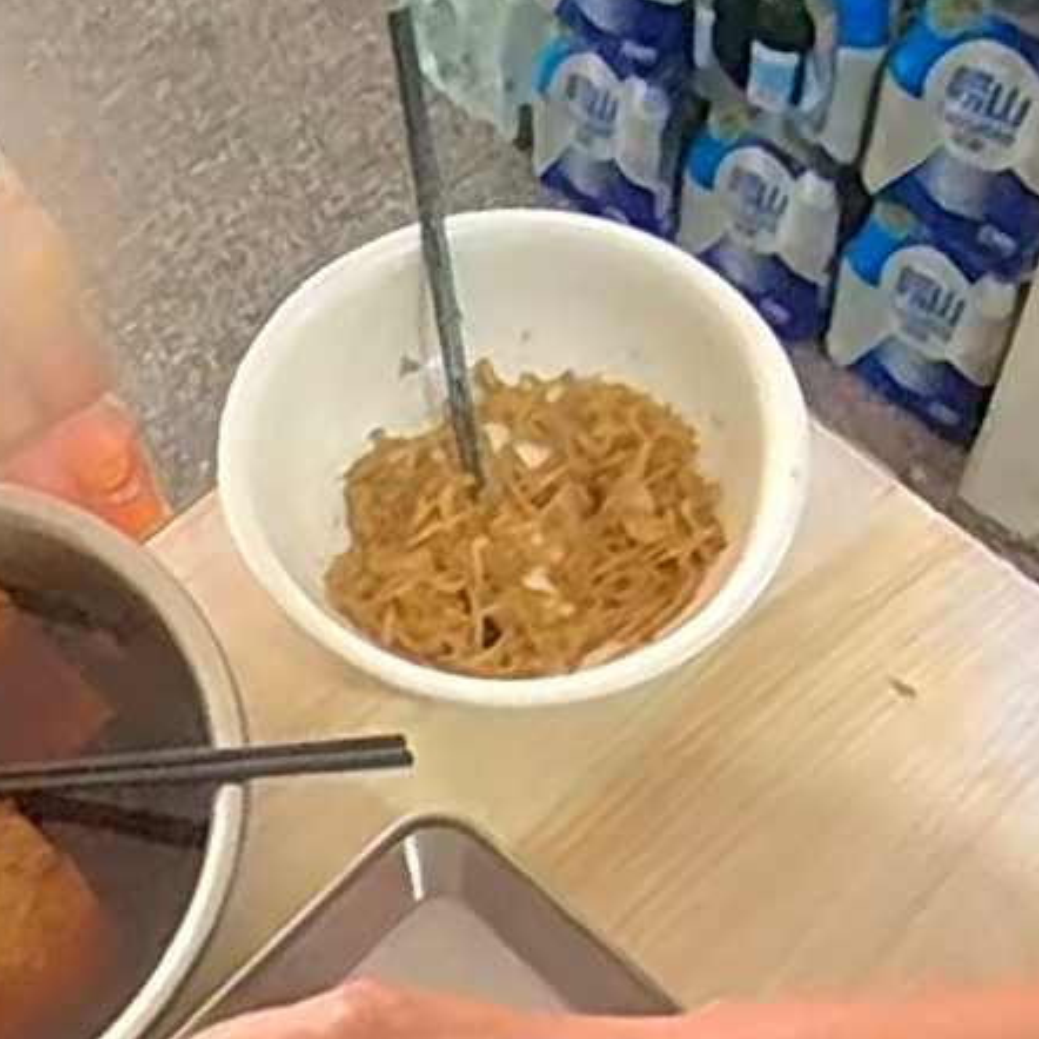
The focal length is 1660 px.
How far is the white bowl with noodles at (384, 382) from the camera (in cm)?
77.7
